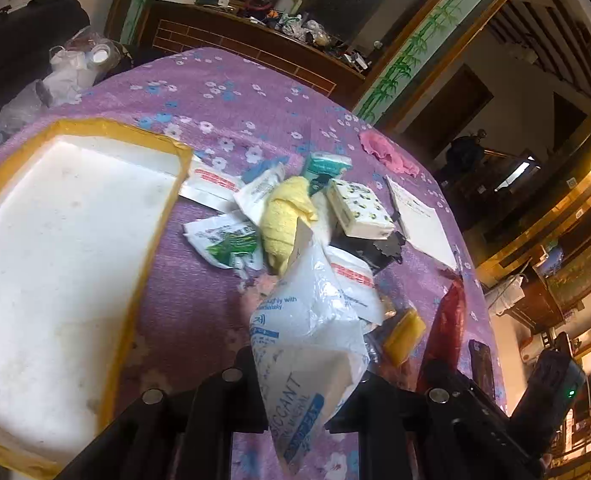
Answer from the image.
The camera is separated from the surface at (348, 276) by 9.6 inches.
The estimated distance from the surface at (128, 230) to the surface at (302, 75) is 47.0 inches.
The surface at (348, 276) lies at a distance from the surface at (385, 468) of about 8.2 inches.
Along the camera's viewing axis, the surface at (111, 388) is 4.7 inches out.
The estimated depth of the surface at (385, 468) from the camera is 1.6 inches.
